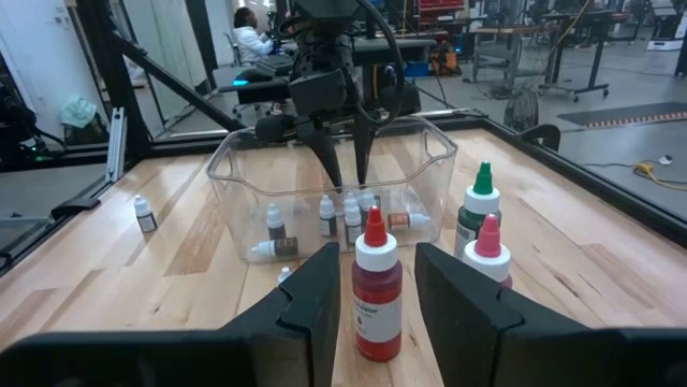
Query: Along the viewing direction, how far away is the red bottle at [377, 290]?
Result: The camera is 22.6 cm from the red bottle at [377, 290].
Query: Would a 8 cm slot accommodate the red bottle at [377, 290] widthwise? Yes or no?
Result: Yes.
